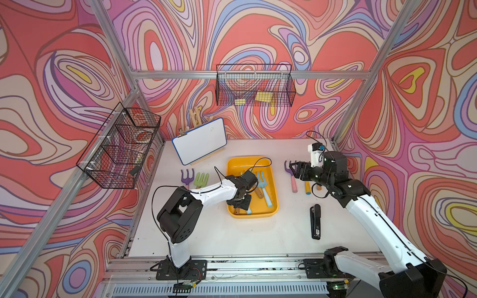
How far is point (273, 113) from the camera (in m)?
1.12
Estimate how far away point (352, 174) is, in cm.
109.7
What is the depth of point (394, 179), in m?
0.78
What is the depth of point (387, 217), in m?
0.46
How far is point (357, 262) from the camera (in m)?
0.56
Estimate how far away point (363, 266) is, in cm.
52.9
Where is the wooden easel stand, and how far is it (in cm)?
(195, 114), 92.3 cm
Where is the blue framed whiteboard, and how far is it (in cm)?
(187, 145), 92.8 cm
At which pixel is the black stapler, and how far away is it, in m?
(315, 210), 0.866 m
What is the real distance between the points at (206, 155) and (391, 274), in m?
0.93
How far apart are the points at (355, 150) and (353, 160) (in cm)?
6.0
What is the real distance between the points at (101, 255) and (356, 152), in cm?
133.4
